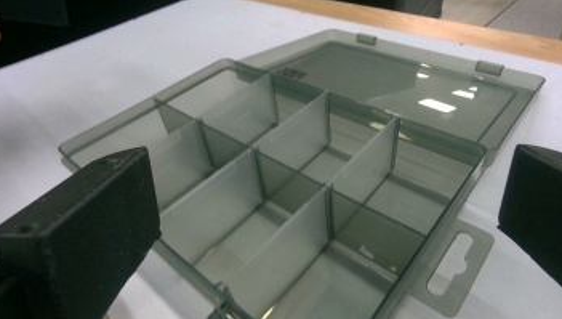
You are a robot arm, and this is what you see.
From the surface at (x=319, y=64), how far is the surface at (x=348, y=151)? 127mm.
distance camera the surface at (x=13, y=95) 365mm.
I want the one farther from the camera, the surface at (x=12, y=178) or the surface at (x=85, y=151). The surface at (x=12, y=178).
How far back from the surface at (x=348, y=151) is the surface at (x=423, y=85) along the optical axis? 47mm.
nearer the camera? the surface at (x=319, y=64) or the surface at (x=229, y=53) The surface at (x=319, y=64).
